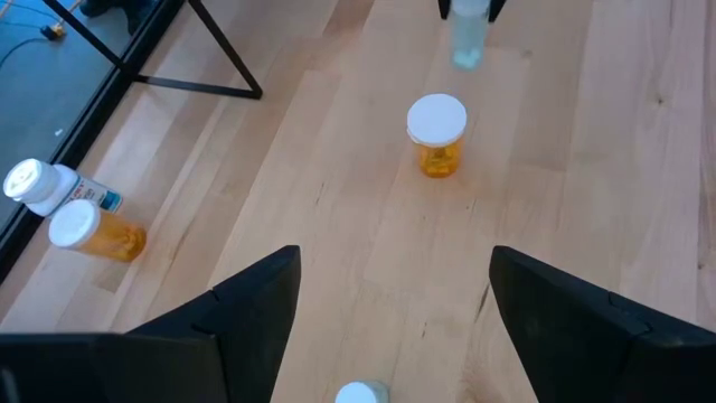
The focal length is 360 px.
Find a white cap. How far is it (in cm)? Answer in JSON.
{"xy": [436, 113], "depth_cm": 28.0}
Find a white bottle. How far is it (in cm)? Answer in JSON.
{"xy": [43, 185], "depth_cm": 32.7}
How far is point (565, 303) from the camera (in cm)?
7.1
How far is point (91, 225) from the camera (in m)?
0.312
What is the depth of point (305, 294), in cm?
31.5
